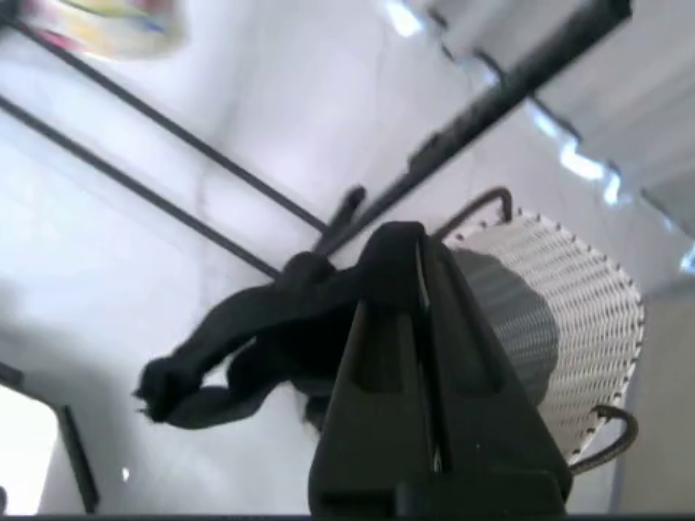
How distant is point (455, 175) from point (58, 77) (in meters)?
0.861

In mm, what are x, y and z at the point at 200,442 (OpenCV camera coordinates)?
(-257, 319, 829)

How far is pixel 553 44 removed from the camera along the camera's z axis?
361 millimetres

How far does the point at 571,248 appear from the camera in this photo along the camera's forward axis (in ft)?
2.210

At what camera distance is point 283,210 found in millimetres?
978

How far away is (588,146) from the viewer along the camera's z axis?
4.221 feet

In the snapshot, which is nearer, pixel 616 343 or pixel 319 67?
pixel 616 343

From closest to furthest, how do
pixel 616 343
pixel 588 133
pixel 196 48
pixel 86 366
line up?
1. pixel 616 343
2. pixel 86 366
3. pixel 196 48
4. pixel 588 133

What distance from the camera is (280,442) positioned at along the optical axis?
0.874m

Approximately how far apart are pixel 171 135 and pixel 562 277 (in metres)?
0.767

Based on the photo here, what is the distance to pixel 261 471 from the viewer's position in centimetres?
85.0

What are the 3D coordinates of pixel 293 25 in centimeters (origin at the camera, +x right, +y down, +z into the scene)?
(-12.5, -54.7, 108.9)

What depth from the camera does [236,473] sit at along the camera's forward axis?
834 millimetres

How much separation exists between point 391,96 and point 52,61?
70.7cm

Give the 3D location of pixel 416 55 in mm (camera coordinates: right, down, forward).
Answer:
(178, -530, 1200)

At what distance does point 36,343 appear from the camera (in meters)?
0.776

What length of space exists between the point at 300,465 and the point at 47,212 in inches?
25.14

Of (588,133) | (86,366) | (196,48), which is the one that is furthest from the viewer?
(588,133)

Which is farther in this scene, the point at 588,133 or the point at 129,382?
the point at 588,133

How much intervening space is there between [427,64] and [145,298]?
0.886 m

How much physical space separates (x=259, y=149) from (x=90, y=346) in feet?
1.611

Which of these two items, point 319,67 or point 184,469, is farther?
point 319,67

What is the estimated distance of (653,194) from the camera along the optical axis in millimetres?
1330
